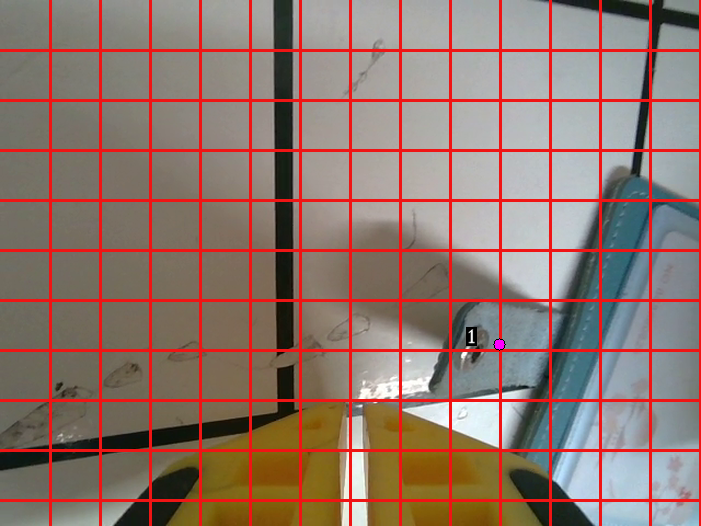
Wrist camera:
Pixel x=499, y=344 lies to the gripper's right.
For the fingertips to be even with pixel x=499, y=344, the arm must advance 2.4 centimeters.
